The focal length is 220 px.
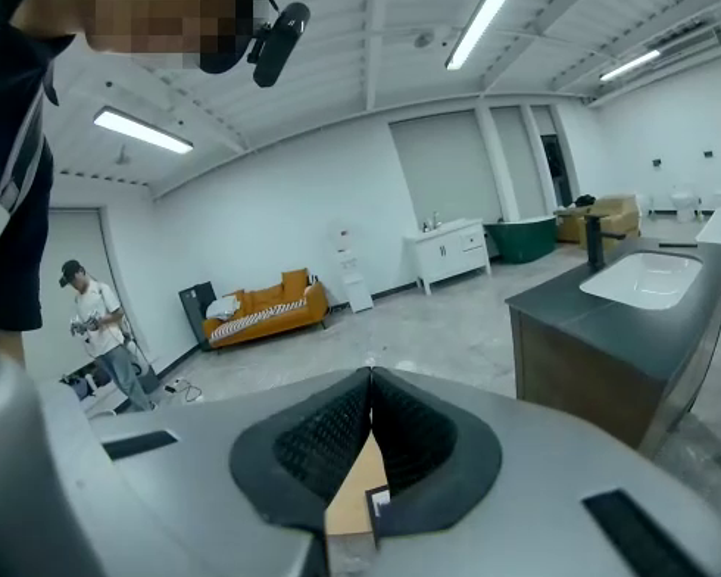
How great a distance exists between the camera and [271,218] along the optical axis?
9.791 ft

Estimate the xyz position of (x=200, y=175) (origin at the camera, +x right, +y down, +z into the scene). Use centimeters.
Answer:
(-251.9, -165.8, 277.4)

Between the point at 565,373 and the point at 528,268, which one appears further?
the point at 528,268

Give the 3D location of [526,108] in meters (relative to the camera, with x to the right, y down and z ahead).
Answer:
(2.946, -3.154, 2.531)

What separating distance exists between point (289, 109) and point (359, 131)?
1031mm

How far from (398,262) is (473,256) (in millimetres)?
1071

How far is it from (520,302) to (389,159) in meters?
2.937

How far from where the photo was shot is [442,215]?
10.357 ft

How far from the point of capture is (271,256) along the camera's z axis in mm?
3128

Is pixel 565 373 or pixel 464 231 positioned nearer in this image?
pixel 565 373

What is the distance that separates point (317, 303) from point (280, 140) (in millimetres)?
2402

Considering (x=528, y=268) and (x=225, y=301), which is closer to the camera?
(x=528, y=268)

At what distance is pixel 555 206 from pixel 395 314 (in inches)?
138.64

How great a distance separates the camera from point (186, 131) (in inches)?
74.67

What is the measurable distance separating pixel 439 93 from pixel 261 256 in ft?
11.921

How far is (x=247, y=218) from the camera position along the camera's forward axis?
2972 mm

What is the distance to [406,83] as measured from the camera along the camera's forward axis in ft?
7.248

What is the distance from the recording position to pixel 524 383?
0.612m

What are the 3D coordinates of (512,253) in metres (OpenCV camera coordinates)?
(2.176, -0.450, 2.720)

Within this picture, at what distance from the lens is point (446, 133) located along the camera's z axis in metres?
2.834

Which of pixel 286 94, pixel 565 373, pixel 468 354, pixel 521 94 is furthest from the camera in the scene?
pixel 521 94

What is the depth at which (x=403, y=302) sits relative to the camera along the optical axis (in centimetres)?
288.6

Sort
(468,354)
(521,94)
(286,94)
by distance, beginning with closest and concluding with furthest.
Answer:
(468,354) → (286,94) → (521,94)
